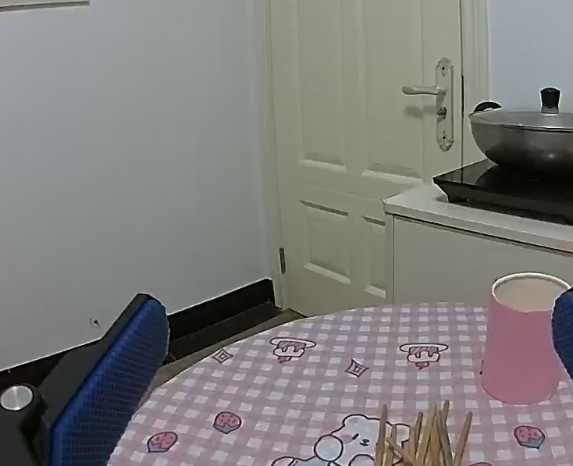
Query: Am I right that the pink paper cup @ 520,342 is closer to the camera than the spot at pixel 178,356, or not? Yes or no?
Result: yes
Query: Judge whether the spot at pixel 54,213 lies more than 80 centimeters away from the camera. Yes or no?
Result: yes
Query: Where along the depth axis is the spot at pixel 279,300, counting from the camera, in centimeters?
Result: The camera is 208.1 centimeters from the spot at pixel 279,300.
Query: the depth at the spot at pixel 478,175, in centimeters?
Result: The spot at pixel 478,175 sits about 81.0 centimeters away.
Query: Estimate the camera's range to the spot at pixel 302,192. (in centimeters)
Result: Looks like 179.8 centimeters.
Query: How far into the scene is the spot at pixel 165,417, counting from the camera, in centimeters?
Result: 44.1 centimeters.
